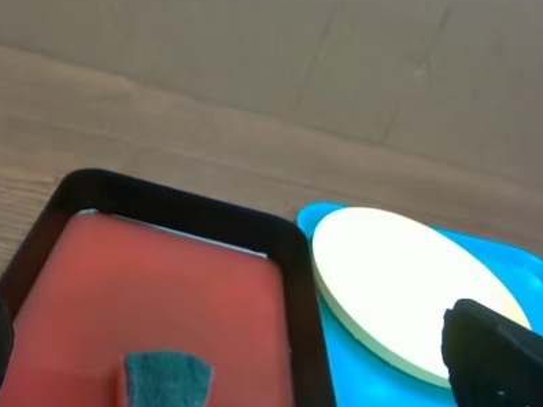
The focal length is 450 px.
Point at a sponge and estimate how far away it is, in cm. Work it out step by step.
Position in the image: (165, 377)
Edges: (126, 378), (210, 378)
Span in the image = 210 - 126 = 84 px
Real span ≈ 4.2 cm
Depth = focal length · real span / span in the image = 450 · 4.2 / 84 = 22.5 cm
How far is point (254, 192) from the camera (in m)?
0.45
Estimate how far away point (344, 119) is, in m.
0.63
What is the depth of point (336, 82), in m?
0.60
